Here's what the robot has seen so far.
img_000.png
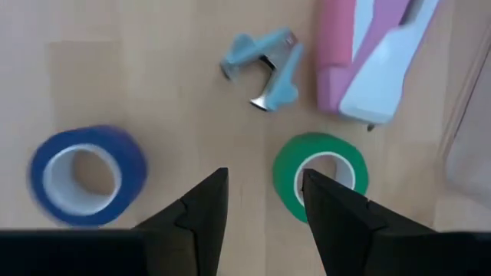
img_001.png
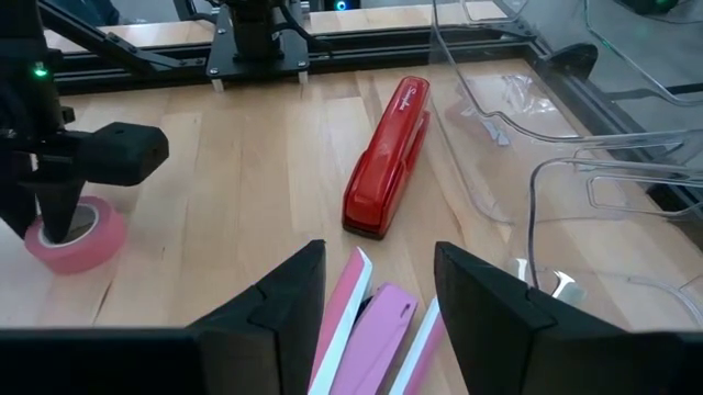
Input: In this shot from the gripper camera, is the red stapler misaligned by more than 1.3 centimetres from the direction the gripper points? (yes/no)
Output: yes
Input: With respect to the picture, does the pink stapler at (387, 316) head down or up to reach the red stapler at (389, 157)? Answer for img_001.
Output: up
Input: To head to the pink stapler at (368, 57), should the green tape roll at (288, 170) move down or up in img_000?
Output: up
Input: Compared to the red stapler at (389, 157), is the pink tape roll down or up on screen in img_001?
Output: down
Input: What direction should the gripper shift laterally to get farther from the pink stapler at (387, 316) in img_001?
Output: left
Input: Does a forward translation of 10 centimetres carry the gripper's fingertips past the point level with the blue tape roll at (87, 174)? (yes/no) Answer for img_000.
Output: yes
